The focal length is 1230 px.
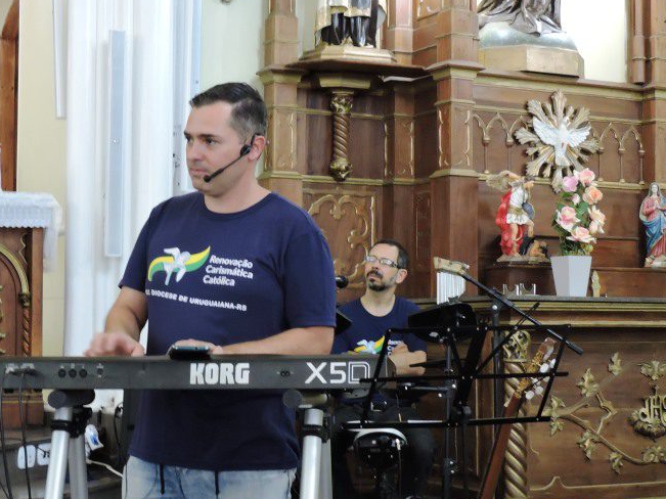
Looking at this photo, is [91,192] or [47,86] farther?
[47,86]

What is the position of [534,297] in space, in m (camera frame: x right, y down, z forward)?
(0.92, 0.22, 5.61)

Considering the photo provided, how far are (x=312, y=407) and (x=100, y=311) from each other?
3.56 m

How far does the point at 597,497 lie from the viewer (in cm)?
600

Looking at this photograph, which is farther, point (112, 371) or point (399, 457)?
point (399, 457)

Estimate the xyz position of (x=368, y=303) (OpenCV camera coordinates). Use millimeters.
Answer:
(178, 267, 6102)

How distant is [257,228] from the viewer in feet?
9.02

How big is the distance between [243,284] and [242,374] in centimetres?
39

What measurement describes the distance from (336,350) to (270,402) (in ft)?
10.7

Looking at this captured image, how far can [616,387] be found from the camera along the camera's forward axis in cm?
615

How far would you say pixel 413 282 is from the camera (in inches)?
286

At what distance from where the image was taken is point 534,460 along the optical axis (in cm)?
584

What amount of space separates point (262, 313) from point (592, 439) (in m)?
3.70

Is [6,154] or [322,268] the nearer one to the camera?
[322,268]

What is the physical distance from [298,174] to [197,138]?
4.25 m

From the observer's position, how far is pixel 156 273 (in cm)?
280

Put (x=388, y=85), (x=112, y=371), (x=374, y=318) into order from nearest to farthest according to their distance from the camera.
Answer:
1. (x=112, y=371)
2. (x=374, y=318)
3. (x=388, y=85)

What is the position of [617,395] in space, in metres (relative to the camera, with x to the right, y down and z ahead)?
(1.42, 0.73, 6.15)

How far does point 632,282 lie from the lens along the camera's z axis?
769 cm

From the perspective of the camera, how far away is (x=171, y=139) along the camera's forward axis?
5.99 metres

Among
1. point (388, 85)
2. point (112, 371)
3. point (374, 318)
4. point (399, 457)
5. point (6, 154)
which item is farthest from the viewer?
point (6, 154)

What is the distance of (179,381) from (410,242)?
507cm

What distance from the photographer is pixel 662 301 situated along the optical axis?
6165mm
